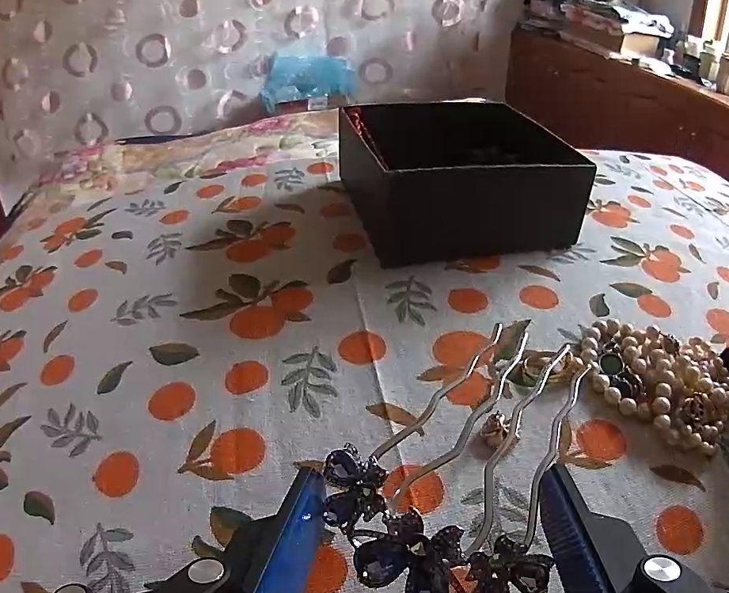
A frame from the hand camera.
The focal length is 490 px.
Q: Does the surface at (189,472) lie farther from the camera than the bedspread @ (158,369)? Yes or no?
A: No.
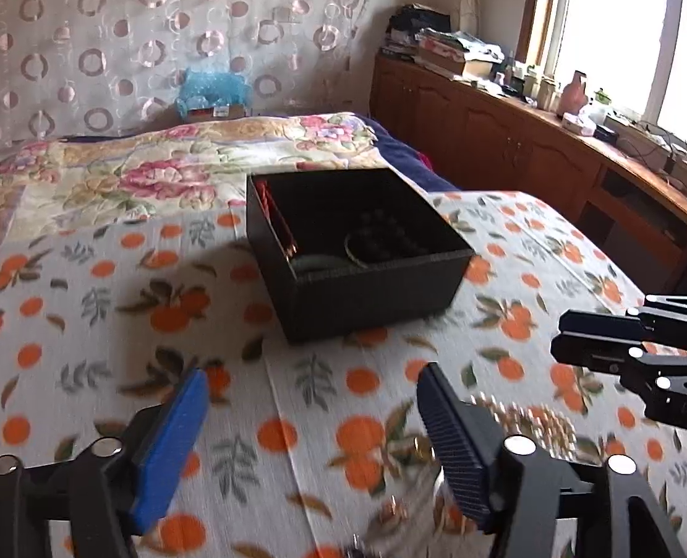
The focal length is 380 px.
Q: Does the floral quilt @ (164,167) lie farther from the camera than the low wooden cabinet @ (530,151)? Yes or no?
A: No.
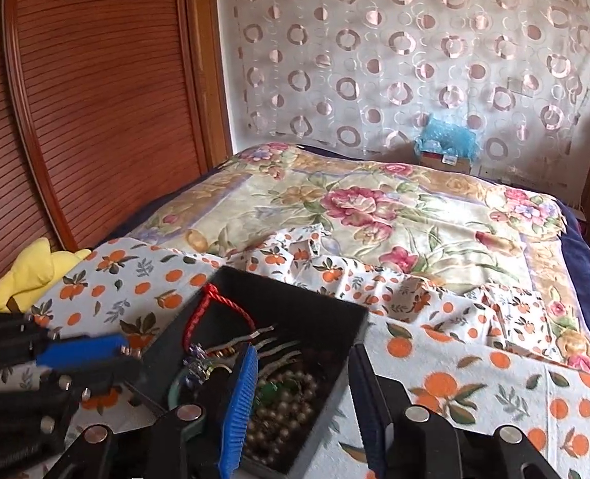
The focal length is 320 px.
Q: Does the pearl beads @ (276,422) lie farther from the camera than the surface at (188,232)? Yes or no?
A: No.
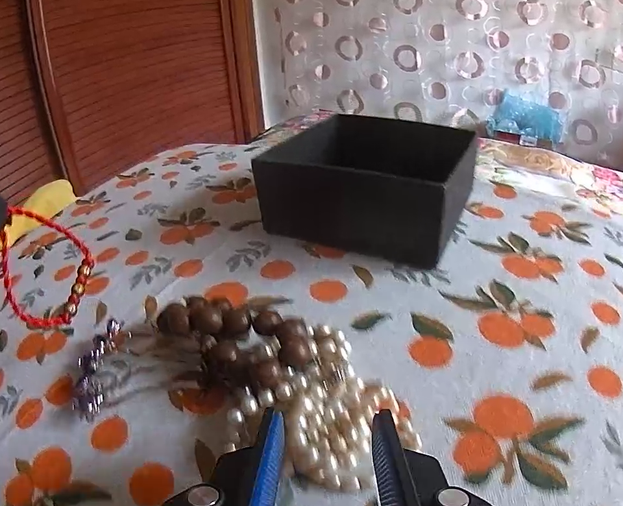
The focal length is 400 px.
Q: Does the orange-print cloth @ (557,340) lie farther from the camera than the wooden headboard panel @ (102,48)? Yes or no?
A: No.
